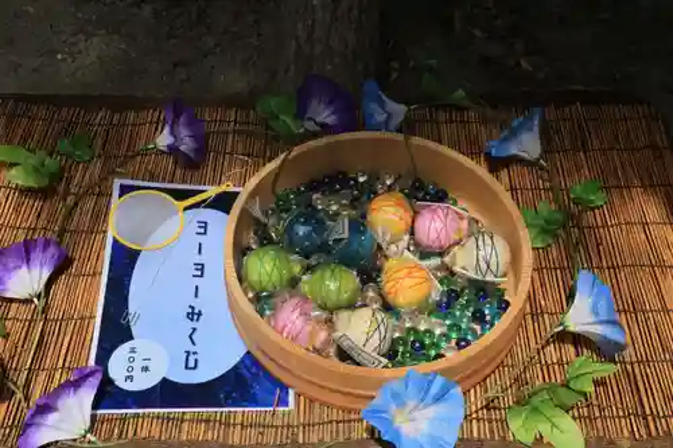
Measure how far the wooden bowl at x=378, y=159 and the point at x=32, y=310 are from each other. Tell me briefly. The distance is about 1.4 feet.
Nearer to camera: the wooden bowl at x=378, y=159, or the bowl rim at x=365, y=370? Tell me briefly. The bowl rim is in front.
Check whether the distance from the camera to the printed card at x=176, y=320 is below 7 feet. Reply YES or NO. YES
